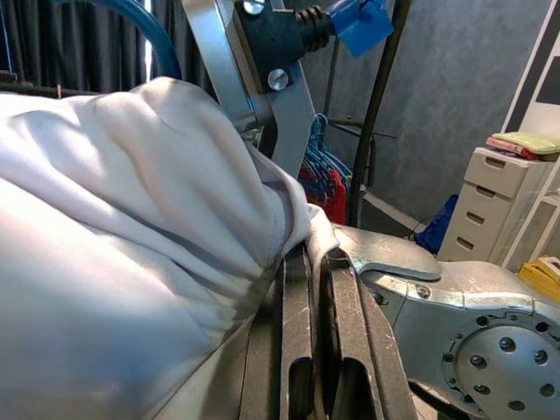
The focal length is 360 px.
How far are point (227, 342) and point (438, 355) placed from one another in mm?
122

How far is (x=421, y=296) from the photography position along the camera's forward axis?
15.7 cm

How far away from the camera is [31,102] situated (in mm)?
86

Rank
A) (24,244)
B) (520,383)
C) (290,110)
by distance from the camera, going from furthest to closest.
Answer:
(520,383)
(290,110)
(24,244)

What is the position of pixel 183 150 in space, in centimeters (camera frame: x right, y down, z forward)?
(-2.4, -1.4, 8.6)

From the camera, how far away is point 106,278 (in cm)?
7.0

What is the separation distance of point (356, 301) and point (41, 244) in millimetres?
63

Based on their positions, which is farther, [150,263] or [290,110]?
[290,110]

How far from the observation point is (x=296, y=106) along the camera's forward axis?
11.2 cm

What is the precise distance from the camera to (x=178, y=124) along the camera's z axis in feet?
0.288

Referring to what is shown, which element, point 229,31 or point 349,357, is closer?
point 349,357

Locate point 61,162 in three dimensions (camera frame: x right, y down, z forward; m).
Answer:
(-0.050, -0.010, 0.080)

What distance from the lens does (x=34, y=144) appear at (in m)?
0.078

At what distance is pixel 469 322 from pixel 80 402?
15.4cm

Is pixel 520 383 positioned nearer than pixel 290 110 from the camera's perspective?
No

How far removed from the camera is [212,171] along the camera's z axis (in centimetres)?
8.7

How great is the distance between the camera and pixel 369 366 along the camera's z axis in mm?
64

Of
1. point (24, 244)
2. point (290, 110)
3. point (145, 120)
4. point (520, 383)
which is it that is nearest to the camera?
point (24, 244)

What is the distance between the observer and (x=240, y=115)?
0.363ft

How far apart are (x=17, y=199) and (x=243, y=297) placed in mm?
56

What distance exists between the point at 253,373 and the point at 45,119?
73 millimetres

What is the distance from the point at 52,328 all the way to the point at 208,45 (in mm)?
78

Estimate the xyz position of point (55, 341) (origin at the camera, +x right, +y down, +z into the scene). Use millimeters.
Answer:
(-43, 25, 66)
